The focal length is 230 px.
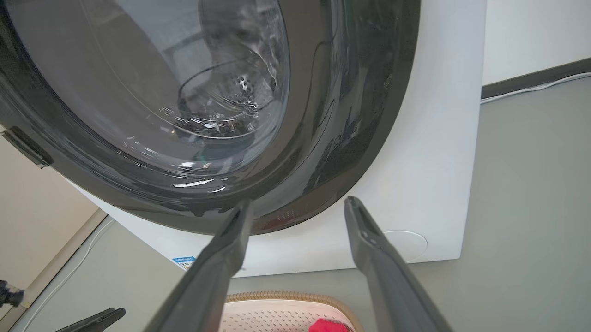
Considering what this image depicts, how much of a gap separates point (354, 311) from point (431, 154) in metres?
0.322

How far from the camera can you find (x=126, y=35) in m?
0.236

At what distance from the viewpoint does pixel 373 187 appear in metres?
0.297

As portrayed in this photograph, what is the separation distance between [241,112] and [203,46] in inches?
3.18

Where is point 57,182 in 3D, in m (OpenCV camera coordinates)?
(-0.918, 0.059, 0.824)

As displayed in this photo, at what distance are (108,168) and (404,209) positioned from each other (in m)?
0.427

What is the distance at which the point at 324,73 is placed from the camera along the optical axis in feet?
0.584

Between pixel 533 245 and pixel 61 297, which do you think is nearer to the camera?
pixel 533 245

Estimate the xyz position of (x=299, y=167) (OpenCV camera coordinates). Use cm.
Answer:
(0.5, 0.1, 24.8)

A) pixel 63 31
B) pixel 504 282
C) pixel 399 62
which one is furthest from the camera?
pixel 504 282

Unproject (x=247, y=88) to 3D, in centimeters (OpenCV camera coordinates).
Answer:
(-5.6, -9.1, 26.1)

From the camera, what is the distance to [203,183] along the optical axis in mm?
317

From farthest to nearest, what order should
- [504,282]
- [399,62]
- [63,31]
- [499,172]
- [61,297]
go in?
[61,297], [499,172], [504,282], [63,31], [399,62]

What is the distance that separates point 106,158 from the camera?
30.8cm

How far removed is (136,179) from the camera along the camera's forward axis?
32.2 cm

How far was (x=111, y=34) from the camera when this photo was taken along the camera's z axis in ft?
0.773

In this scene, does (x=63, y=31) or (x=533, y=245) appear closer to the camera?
(x=63, y=31)

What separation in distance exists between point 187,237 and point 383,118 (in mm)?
418

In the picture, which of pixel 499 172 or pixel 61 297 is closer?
pixel 499 172

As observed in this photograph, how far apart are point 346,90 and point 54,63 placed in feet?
1.090

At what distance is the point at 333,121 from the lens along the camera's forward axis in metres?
0.202

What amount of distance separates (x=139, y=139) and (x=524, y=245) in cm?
65.0

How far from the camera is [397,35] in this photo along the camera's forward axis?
14.3 cm
